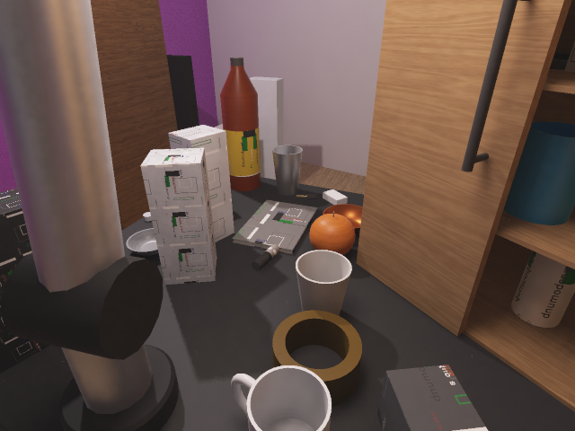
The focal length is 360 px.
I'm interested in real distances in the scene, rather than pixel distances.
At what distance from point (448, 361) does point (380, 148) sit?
299 millimetres

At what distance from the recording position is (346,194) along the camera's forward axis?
2.944ft

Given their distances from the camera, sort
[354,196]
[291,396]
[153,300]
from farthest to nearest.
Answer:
[354,196], [291,396], [153,300]

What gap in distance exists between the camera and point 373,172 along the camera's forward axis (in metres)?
0.541

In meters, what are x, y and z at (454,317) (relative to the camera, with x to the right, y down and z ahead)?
(0.226, 0.139, 0.484)

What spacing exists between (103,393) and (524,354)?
1.625 ft

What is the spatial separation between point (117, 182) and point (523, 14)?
1.766m

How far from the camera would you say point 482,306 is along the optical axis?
21.07 inches

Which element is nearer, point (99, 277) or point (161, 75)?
point (99, 277)

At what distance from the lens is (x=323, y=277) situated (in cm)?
53.6

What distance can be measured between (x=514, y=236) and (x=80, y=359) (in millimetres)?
463

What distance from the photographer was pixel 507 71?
35.0 centimetres

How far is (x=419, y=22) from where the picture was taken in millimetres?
415

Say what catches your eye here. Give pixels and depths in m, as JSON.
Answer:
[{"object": "cup", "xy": [287, 168], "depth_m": 0.849}, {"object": "box", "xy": [181, 214], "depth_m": 0.529}, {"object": "bottle", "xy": [241, 127], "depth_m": 0.835}, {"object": "book", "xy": [277, 226], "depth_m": 0.736}]

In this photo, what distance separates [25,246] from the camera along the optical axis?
0.418 m

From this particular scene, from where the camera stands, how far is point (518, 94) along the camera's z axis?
34.7 centimetres

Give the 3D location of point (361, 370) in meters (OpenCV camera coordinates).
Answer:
(0.092, 0.193, 0.444)

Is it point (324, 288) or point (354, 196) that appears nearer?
point (324, 288)
